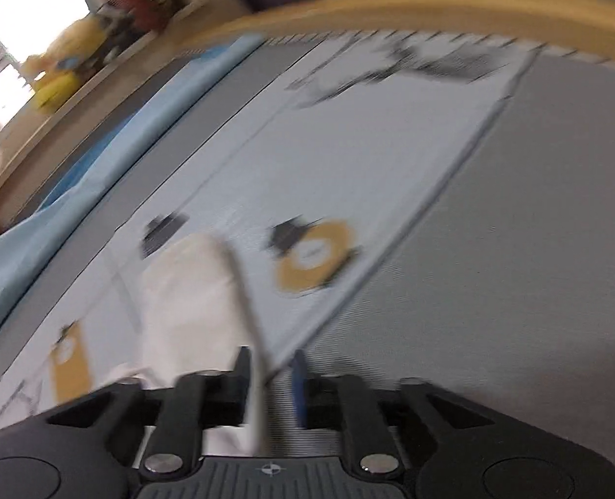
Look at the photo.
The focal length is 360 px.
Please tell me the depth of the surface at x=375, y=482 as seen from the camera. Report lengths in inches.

2.1 in.

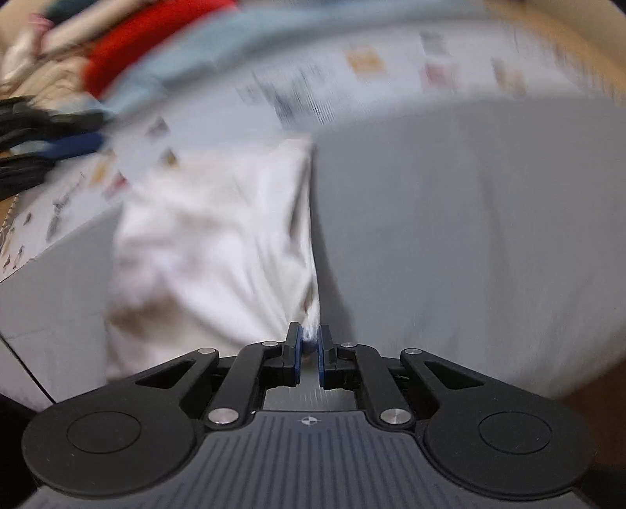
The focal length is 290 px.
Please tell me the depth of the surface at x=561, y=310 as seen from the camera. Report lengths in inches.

6.9 in.

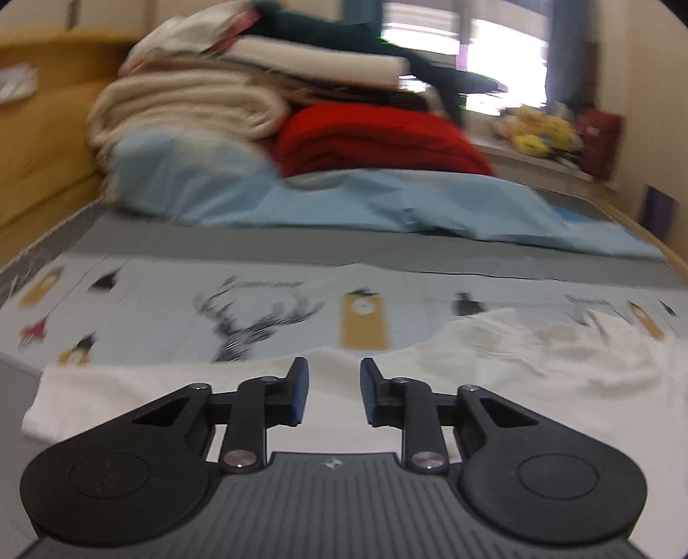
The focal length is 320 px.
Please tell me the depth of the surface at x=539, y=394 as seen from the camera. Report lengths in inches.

12.6 in.

